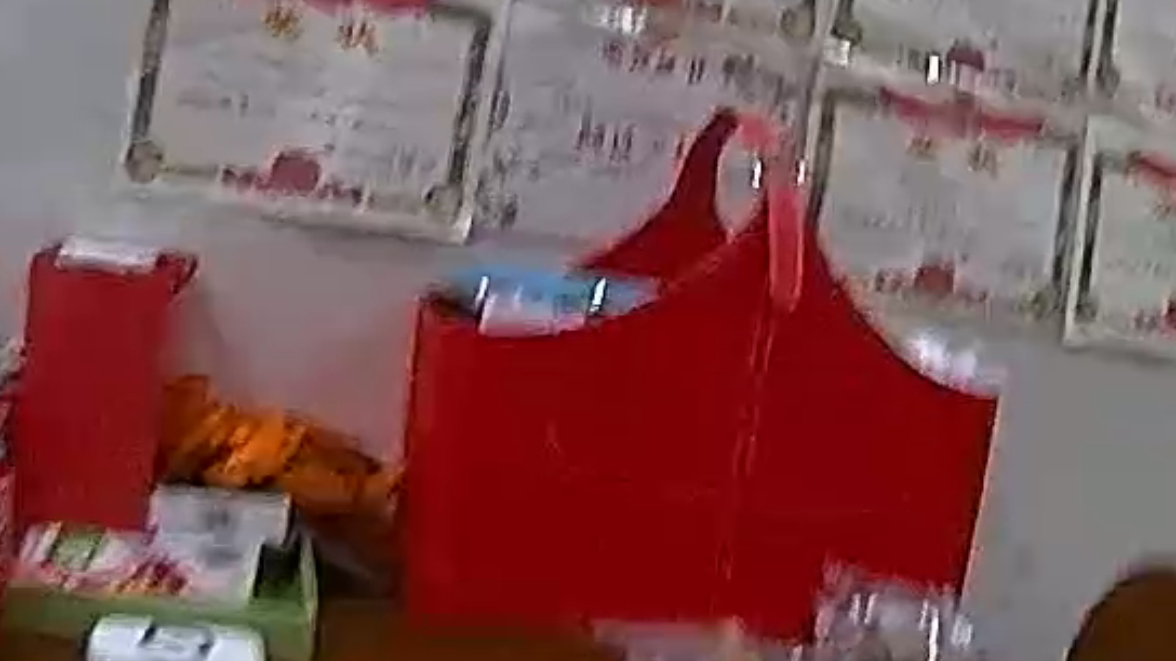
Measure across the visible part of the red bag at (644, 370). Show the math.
Real size ≈ 38.3 cm
Opposite edges: (416, 356), (968, 390)
Apparent size = sqrt((968 - 416)^2 + (390 - 356)^2) = 553 px
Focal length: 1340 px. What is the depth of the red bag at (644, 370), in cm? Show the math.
Depth = focal length * real size / apparent size = 1340 * 38.3 / 553 = 92.8 cm
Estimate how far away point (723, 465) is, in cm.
88.4
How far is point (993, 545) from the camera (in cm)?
119.6
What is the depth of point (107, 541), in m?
0.802
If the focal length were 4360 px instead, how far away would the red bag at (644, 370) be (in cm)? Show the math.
Depth = focal length * real size / apparent size = 4360 * 38.3 / 553 = 302.0 cm
